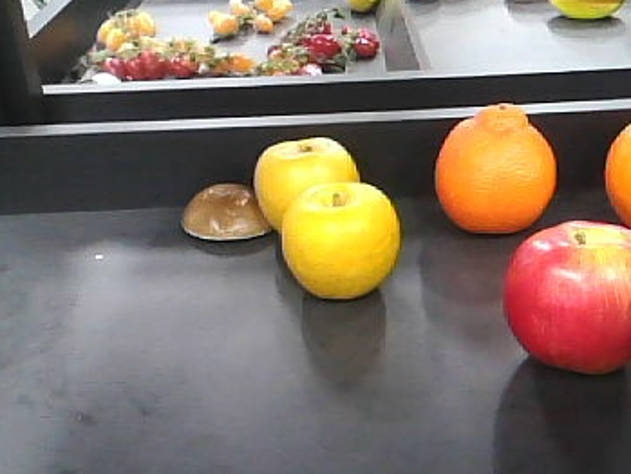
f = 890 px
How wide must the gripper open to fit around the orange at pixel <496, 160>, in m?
Something like 0.090 m.

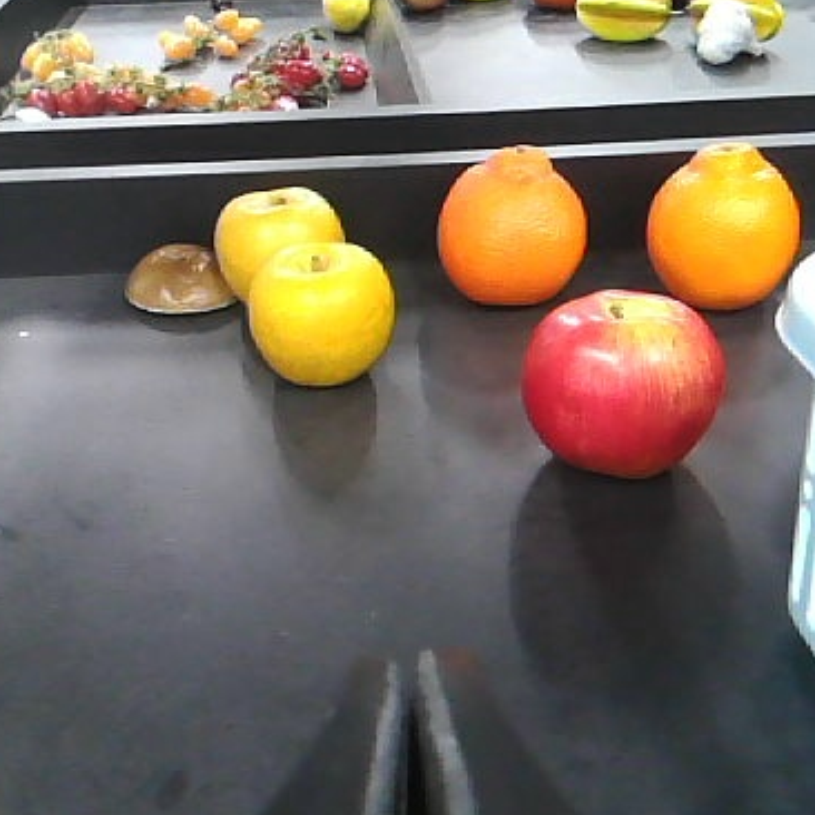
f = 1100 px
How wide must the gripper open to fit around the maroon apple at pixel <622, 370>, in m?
Something like 0.091 m.

